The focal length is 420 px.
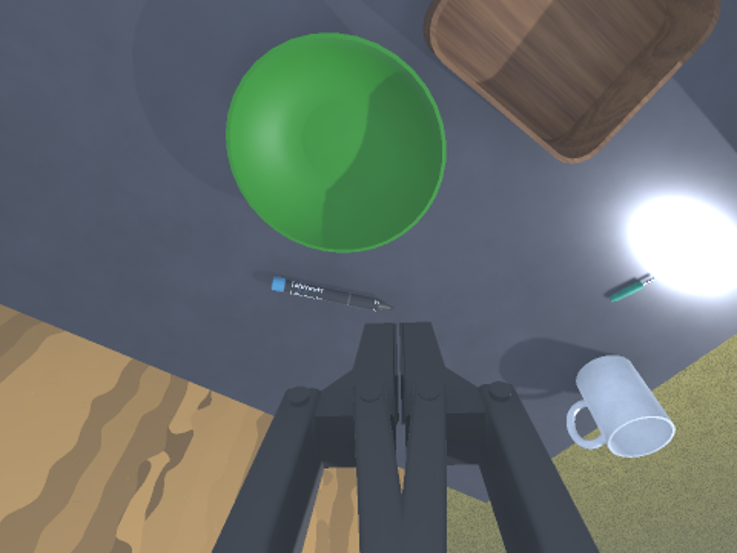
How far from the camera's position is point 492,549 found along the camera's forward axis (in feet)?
7.44

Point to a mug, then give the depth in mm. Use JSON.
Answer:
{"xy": [618, 407], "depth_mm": 458}

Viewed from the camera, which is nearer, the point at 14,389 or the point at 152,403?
the point at 14,389

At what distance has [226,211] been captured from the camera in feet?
1.40

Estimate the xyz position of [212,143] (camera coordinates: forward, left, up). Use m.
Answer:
(0.390, 0.139, 0.120)

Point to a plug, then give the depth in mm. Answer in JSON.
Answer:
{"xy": [630, 289], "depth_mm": 451}

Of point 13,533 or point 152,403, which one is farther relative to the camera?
point 152,403

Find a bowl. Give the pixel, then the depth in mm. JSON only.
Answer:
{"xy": [335, 142], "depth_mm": 380}

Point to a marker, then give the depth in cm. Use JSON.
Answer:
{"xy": [329, 294], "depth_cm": 46.1}

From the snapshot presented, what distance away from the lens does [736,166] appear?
379mm

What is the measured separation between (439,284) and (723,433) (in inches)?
79.83

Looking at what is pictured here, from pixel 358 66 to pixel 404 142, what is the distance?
0.237ft

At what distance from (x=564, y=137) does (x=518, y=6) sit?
0.11m

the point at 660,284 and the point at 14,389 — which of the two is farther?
the point at 14,389

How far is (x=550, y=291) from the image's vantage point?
18.29 inches

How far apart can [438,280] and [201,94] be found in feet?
0.94

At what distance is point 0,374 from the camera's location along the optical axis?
57.8 cm

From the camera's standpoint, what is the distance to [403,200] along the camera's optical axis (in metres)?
0.39

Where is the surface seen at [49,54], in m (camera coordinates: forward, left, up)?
(0.357, 0.254, 0.179)

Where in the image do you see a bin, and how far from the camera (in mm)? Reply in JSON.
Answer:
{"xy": [568, 60], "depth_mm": 336}

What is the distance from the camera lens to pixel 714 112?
35.5 cm

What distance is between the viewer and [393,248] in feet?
1.45
